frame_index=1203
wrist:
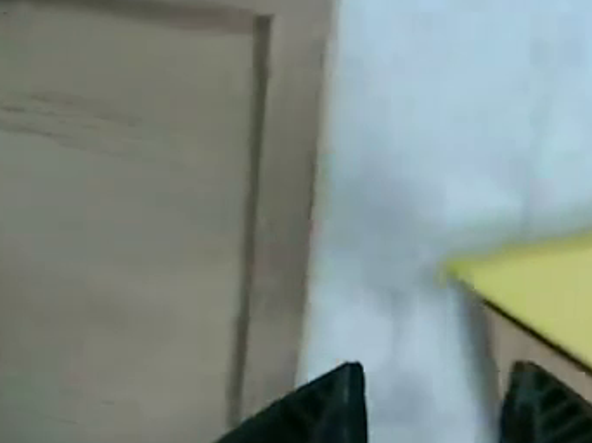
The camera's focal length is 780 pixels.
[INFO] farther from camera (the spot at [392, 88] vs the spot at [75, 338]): spot at [75, 338]
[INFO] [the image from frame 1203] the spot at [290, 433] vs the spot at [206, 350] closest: spot at [290, 433]
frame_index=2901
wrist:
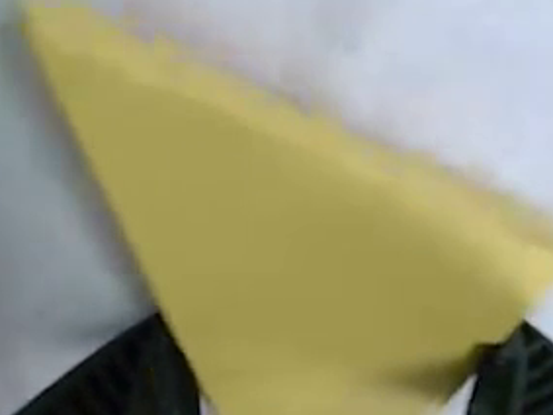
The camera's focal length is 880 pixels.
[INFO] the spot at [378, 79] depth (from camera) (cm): 10.0
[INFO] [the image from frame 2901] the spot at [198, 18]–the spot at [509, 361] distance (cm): 5.7
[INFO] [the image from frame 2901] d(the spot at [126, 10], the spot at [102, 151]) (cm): 1.7
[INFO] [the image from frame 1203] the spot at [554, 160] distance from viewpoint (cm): 14.6
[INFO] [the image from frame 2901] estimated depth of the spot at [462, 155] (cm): 10.6
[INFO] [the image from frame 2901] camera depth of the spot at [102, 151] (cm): 10.2
